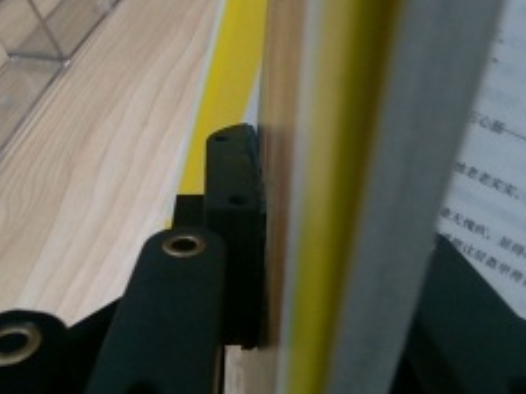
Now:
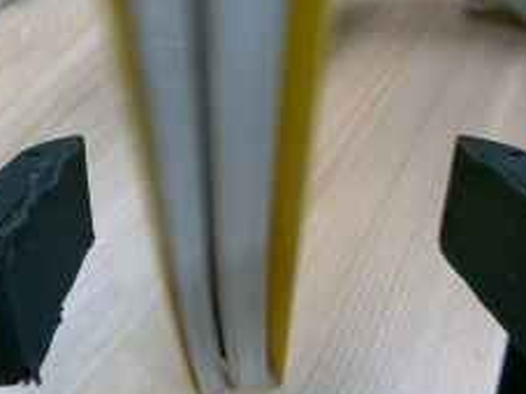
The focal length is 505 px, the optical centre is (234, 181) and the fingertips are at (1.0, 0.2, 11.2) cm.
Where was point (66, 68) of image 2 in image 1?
[50, 262]
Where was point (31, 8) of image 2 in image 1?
[3, 175]
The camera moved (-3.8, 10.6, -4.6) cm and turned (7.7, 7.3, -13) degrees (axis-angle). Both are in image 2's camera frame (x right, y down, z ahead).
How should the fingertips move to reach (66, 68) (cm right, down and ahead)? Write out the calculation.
Same point in image 1: (50, 262)
Lens distortion: small
With the camera's turn undone = (50, 262) rotated by (-7.7, -7.3, 13) degrees = (-56, 285)
Parallax in y = 285 - 68 = 217 px
Pixels from centre = 285 - 181 = 104 px
Depth = (focal length * move down - pixels from centre * move ahead) / parallax = (505 * 10.6 - 104 * (-4.6)) / 217 = (5353 - (-478.4)) / 217 = 5831.4 / 217 = 26.9 cm
Right of the camera = (x - centre x) * depth / focal length = (66 - 234) * 26.9 / 505 = -8.9 cm
Down from the camera = (y - centre y) * depth / focal length = (68 - 181) * 26.9 / 505 = -6.0 cm
Offset = (right, down, depth) - fingertips = (-8.9, -6.0, 26.9) - (1.0, 0.2, 11.2) = (-9.9, -6.2, 15.7) cm
Between the fingers? no
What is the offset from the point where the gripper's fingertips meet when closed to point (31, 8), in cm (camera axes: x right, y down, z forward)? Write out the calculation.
Same point in image 1: (3, 175)
Lens distortion: small
With the camera's turn undone = (3, 175) rotated by (-7.7, -7.3, 13) degrees = (-80, 181)
Parallax in y = 181 - 8 = 173 px
Pixels from centre = 181 - 181 = 0 px
Depth = (focal length * move down - pixels from centre * move ahead) / parallax = (505 * 10.6 - 0 * (-4.6)) / 173 = (5353 - 0) / 173 = 5353 / 173 = 30.9 cm
Right of the camera = (x - centre x) * depth / focal length = (31 - 234) * 30.9 / 505 = -12.4 cm
Down from the camera = (y - centre y) * depth / focal length = (8 - 181) * 30.9 / 505 = -10.6 cm
Offset = (right, down, depth) - fingertips = (-12.4, -10.6, 30.9) - (1.0, 0.2, 11.2) = (-13.4, -10.8, 19.7) cm
Between the fingers? no
